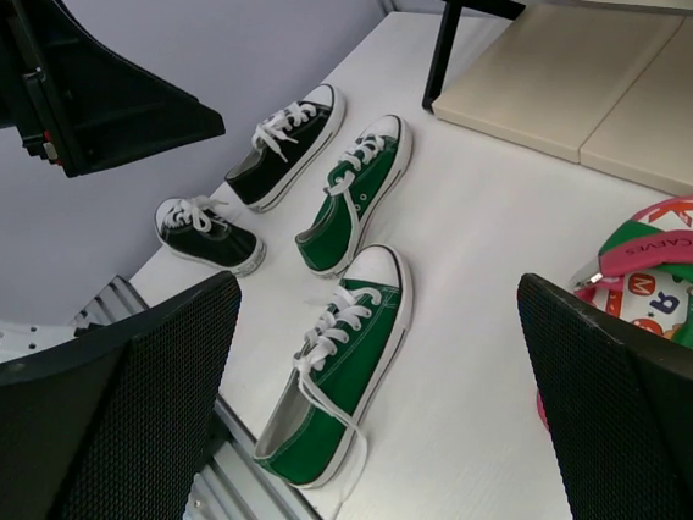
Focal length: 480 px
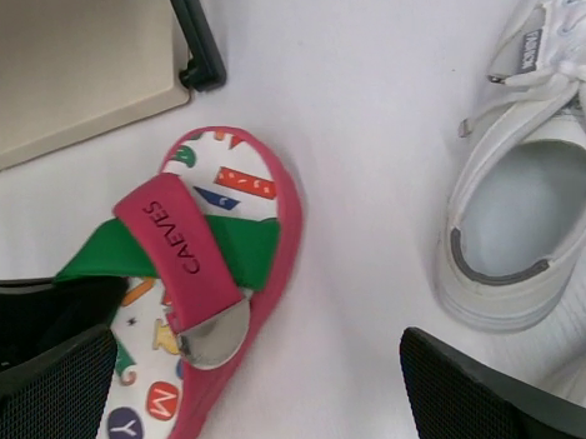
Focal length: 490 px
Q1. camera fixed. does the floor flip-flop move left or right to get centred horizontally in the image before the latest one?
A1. left

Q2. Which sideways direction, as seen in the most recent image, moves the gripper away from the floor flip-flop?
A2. right

